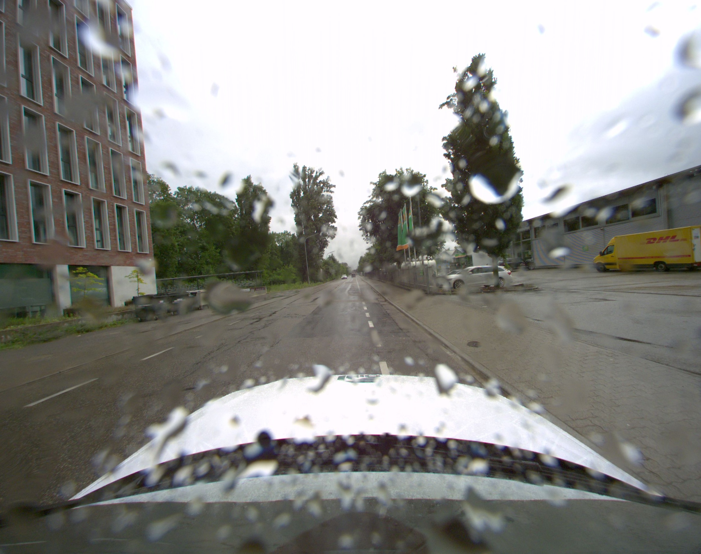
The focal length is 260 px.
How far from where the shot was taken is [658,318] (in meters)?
5.65

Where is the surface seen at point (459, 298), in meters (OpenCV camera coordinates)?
(4.95, 1.07, 12.43)

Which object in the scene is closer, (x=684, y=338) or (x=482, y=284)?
(x=684, y=338)

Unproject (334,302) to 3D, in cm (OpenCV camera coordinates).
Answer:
(-120, 150, 1504)

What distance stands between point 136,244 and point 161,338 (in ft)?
42.9

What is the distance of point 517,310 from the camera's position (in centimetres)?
803

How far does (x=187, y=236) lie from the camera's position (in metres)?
52.6

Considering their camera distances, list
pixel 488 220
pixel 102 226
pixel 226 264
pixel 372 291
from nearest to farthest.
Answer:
pixel 488 220
pixel 102 226
pixel 372 291
pixel 226 264

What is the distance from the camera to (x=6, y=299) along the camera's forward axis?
11170 millimetres

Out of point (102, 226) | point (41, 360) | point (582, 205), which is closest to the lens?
point (41, 360)

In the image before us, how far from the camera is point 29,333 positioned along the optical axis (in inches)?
370

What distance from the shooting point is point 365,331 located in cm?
701

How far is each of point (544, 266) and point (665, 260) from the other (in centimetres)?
1867

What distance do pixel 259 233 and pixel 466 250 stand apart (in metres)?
57.6

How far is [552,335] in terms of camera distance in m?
5.11

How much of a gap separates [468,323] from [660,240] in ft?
62.6

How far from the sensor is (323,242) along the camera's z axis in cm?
6321

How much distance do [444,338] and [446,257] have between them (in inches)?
2690

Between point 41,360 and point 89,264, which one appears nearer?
point 41,360

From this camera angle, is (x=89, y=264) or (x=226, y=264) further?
(x=226, y=264)

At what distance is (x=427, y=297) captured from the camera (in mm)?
13874

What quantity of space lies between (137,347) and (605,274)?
86.4ft

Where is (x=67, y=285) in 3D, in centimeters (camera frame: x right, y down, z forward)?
(-1466, 52, 1334)
